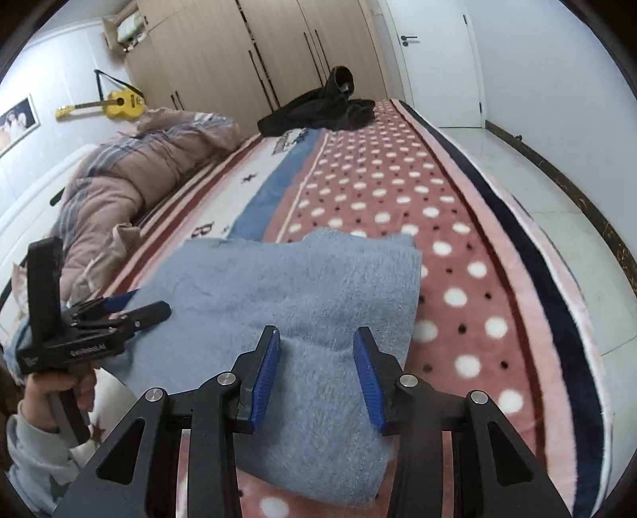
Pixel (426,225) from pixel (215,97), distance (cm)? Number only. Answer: 208.7
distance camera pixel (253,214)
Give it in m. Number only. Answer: 0.404
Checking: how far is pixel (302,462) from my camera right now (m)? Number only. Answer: 0.083
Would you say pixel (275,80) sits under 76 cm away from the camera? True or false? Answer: false
